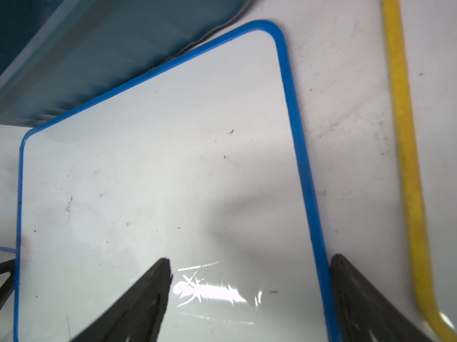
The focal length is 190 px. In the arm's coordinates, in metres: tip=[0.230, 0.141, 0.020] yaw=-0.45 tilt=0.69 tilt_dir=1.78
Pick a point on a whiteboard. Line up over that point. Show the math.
Whiteboard: at (169, 171)
Going straight down, the gripper lands at: (263, 260)
Gap right in the image ≈ -0.076 m
Gap up in the image ≈ 0.049 m
Image right, in the arm's axes = (cos(yaw), sin(yaw)) = (cos(-0.45), sin(-0.45)) = (0.900, -0.435)
Image up, in the arm's axes = (-sin(yaw), cos(yaw)) = (0.435, 0.900)
Move = gap right * image right + gap up * image up = -0.076 * (0.900, -0.435) + 0.049 * (0.435, 0.900) = (-0.047, 0.077) m
New position = tip + move = (0.230, 0.141) + (-0.047, 0.077) = (0.183, 0.218) m
Distance to move = sqrt((-0.047)^2 + 0.077^2) = 0.090 m
Lined up before the move (within 0.02 m)? 0.090 >= 0.02, so no
